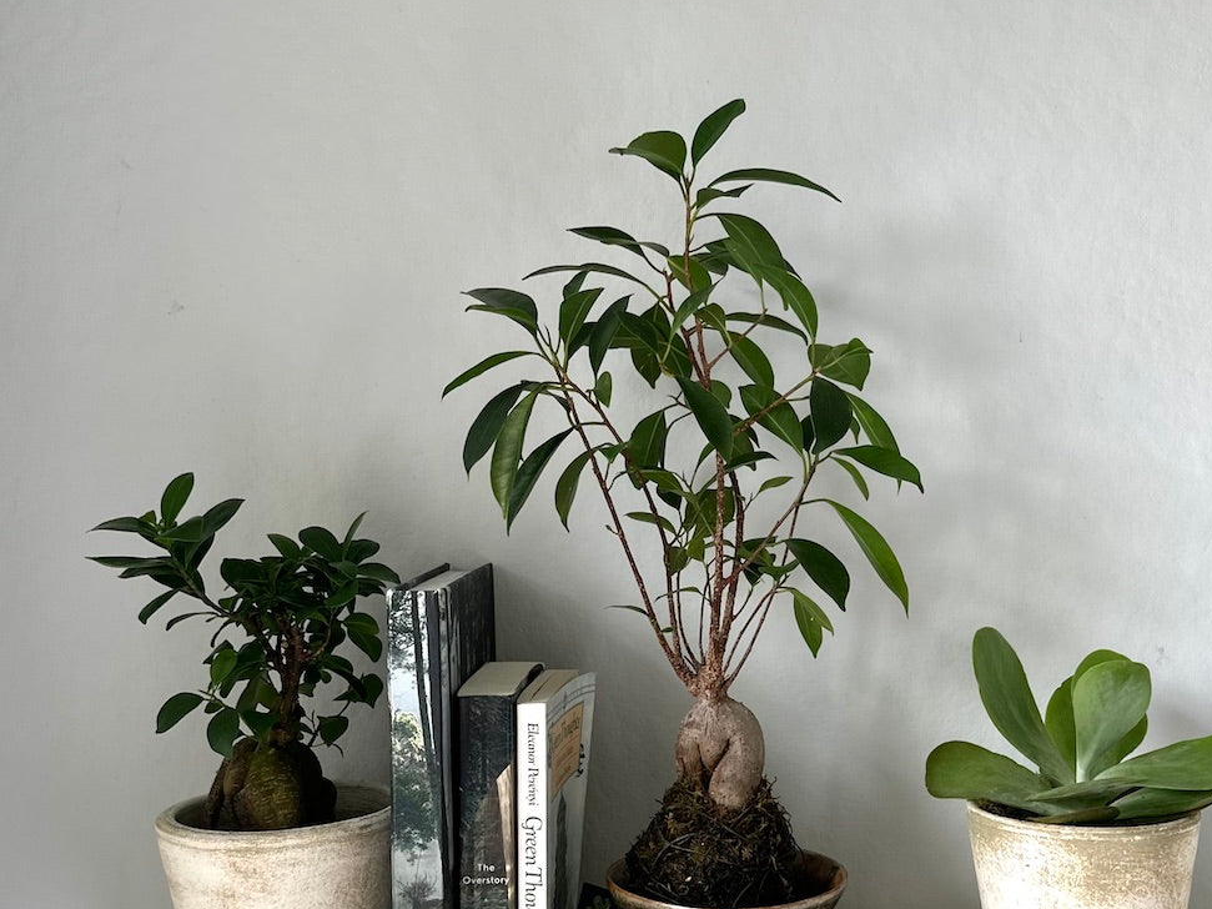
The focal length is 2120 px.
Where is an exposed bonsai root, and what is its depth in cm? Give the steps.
Location: (717, 852)
Opposite edges: (629, 850), (799, 853)
Size in pixels = sqrt((799 - 629)^2 + (853 - 850)^2) = 170 px
True size: about 9.0 cm
Depth = focal length * true size / size in pixels = 2120 * 9.0 / 170 = 112.2 cm
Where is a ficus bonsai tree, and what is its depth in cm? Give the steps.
Location: (697, 461)
Opposite edges: (654, 137), (757, 892)
Size in pixels = sqrt((757 - 654)^2 + (892 - 137)^2) = 762 px
True size: about 41.9 cm
Depth = focal length * true size / size in pixels = 2120 * 41.9 / 762 = 116.6 cm
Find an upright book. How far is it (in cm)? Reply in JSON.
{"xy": [427, 807], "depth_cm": 107.9}
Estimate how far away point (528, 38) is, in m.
1.27
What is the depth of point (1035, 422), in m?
1.26
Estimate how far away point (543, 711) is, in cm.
109.4
